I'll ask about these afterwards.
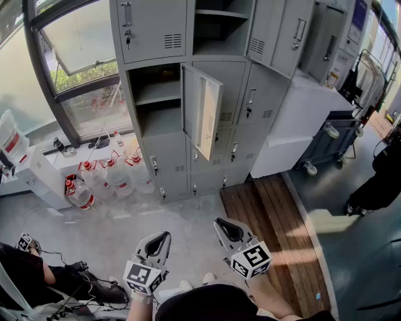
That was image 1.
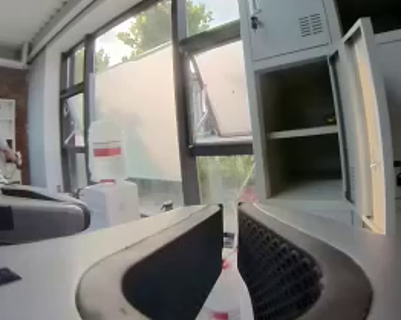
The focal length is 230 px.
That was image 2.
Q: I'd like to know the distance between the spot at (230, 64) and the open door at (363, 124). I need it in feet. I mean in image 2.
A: Roughly 4.5 ft.
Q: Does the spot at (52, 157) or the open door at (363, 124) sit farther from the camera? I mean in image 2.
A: The spot at (52, 157).
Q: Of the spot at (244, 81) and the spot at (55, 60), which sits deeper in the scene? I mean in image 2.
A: The spot at (55, 60).
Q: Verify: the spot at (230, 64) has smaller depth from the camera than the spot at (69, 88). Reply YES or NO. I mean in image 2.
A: YES.
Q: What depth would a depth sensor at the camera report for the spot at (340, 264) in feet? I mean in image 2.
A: Roughly 0.2 ft.
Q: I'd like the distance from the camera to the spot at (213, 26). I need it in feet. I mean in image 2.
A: Roughly 5.3 ft.
